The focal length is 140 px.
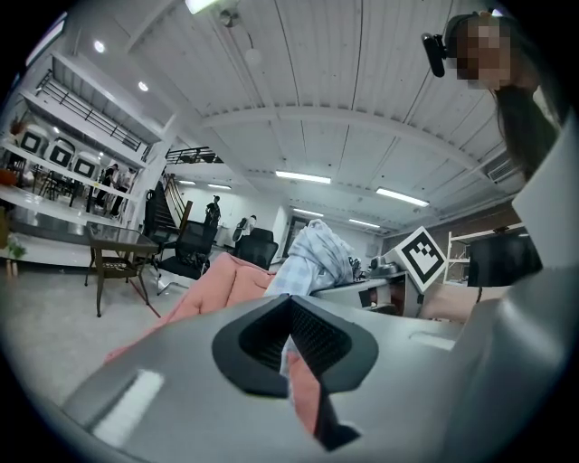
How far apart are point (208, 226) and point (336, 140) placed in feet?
8.310

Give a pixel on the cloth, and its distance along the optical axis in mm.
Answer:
(311,257), 172 mm

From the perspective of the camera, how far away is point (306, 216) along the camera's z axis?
17.588ft

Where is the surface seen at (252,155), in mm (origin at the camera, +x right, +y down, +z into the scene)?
(-940, -1932, 3197)

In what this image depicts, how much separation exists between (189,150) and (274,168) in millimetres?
4694

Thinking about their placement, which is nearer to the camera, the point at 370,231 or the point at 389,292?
the point at 389,292

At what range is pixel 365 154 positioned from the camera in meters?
2.152

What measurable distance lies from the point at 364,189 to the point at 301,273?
12.782 feet

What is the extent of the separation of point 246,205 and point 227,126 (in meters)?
2.889

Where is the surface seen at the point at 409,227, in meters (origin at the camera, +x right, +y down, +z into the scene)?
(4.414, -0.120, 4.064)

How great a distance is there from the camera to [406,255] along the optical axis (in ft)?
0.440

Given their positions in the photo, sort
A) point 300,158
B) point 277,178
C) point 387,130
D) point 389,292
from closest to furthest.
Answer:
point 389,292 → point 387,130 → point 300,158 → point 277,178

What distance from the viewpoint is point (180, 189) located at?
508.9cm

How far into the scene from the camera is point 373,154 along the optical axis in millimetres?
2067

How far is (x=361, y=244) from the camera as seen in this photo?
4991 millimetres

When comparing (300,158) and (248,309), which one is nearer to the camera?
(248,309)

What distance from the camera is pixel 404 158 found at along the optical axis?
183.0cm

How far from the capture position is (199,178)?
483.8 cm
